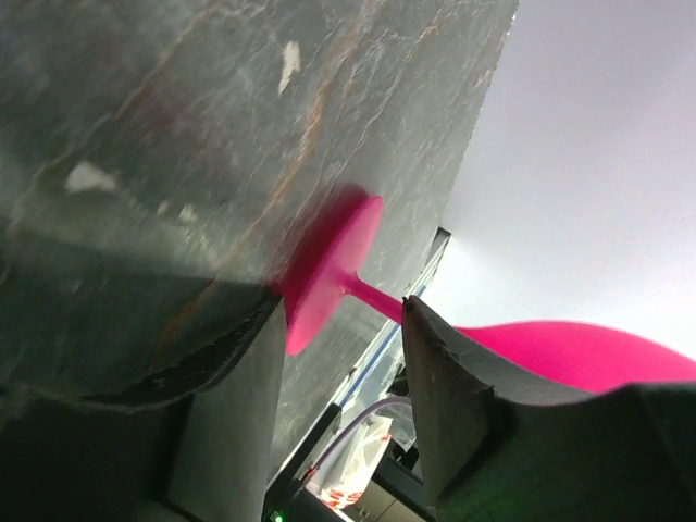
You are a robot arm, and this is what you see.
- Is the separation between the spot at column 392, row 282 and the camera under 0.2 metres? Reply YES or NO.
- NO
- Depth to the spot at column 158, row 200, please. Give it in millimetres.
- approximately 78 millimetres
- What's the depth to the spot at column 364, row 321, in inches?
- approximately 12.3 inches
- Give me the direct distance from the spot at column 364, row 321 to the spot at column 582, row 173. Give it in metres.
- approximately 0.196 metres
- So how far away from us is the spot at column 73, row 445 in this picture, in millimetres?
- approximately 40 millimetres
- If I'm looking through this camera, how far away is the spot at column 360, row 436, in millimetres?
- approximately 741 millimetres
